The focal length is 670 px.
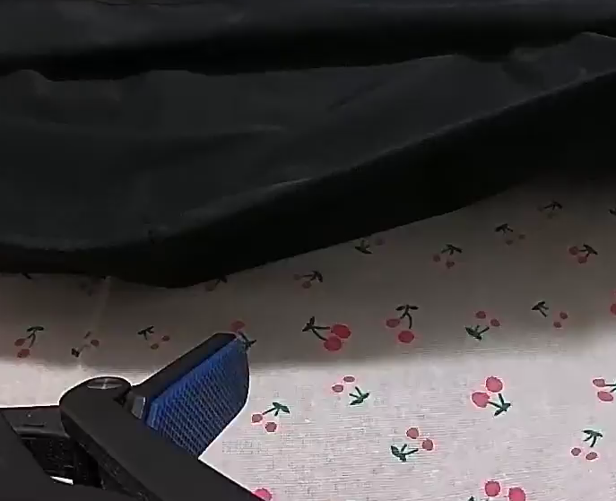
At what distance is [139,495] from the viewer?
0.07 m

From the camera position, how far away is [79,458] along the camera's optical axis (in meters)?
0.09

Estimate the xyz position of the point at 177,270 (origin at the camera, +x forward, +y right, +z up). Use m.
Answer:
(0.241, -0.048, -0.008)

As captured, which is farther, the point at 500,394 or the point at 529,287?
the point at 529,287

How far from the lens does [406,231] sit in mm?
268

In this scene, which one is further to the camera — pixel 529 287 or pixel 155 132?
pixel 155 132

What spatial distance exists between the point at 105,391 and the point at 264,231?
0.14m

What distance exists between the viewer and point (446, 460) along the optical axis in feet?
0.63

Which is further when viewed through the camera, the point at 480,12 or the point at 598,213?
the point at 480,12

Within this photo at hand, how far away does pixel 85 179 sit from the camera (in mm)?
301

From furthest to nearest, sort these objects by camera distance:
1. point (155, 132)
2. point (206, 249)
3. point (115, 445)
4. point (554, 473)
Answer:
point (155, 132) > point (206, 249) > point (554, 473) > point (115, 445)

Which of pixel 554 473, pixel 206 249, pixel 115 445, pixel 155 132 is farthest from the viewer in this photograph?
pixel 155 132

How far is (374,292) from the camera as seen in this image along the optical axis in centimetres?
24.7

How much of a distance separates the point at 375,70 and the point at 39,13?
0.25 metres

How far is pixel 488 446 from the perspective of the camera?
0.19 m

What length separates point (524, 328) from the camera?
0.23m

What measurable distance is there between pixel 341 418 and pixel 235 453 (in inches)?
1.40

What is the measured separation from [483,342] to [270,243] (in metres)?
0.08

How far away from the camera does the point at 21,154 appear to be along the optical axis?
312mm

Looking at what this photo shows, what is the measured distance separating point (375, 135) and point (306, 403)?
14.5 centimetres

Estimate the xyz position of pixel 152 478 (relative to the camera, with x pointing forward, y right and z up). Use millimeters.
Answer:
(73, -19, -26)

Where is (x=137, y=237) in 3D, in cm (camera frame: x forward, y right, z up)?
(21.6, -5.7, 0.3)

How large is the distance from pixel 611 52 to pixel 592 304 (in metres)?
0.18
